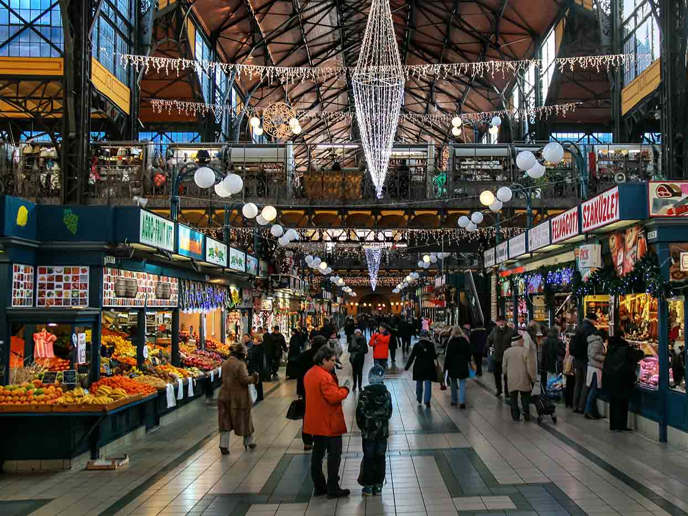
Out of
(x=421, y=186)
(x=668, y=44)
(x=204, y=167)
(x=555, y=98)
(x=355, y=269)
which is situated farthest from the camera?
(x=355, y=269)

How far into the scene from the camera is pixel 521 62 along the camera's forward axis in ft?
59.7

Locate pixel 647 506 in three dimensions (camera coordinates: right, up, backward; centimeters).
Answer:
(250, -205, -587)

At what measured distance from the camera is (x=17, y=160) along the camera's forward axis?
2227cm

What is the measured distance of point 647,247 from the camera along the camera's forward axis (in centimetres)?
918

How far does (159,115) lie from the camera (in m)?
33.6

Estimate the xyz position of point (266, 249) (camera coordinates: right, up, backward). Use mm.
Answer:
(-2698, 290, -25194)

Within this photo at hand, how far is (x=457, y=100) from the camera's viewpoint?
39.7 meters

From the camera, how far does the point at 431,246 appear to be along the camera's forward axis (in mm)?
30796

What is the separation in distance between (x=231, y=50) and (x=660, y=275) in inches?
1124

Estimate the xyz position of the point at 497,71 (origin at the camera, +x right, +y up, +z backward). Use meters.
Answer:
(7.08, 8.60, -32.94)

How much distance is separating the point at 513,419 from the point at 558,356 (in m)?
2.22

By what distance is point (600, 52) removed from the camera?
26.9 meters

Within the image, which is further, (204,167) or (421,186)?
(421,186)

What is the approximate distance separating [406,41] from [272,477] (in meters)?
31.6

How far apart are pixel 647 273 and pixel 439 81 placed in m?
30.8

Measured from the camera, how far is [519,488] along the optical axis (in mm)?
6593

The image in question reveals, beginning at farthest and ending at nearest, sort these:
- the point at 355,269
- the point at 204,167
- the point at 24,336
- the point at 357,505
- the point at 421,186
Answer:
the point at 355,269, the point at 421,186, the point at 204,167, the point at 24,336, the point at 357,505

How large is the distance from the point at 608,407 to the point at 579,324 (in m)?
1.75

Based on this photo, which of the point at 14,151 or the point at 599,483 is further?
the point at 14,151

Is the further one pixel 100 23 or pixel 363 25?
pixel 363 25

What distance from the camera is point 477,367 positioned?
59.7ft

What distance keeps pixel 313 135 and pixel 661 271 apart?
3888 centimetres
